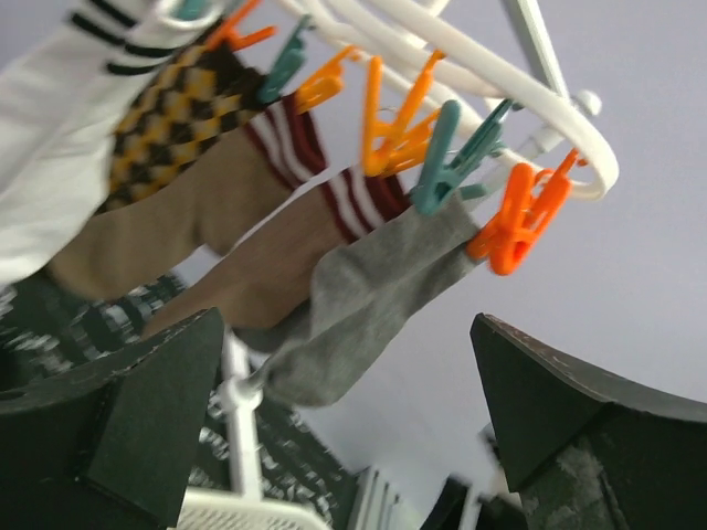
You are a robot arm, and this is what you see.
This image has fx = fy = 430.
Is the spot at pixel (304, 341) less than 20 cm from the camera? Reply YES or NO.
NO.

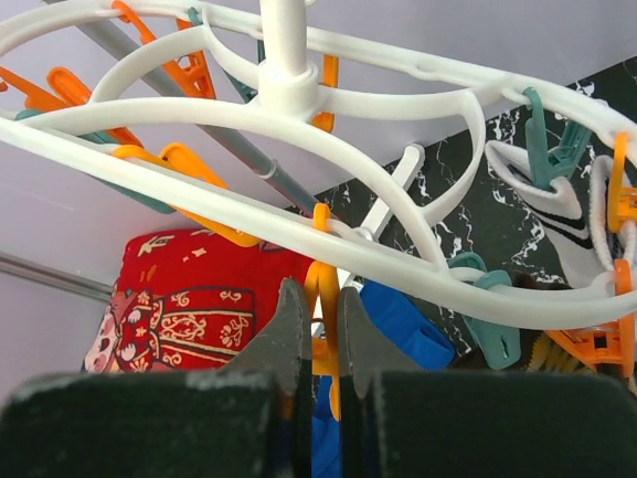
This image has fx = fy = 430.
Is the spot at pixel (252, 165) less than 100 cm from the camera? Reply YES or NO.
YES.

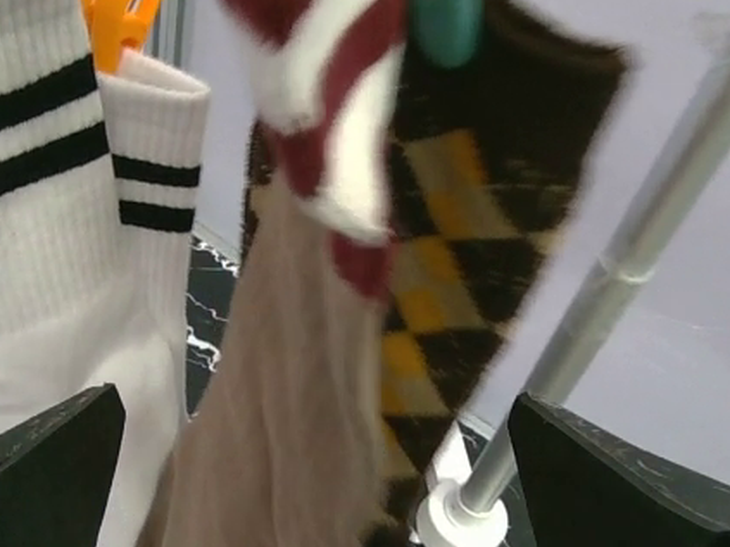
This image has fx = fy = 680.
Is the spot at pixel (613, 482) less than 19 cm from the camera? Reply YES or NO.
YES.

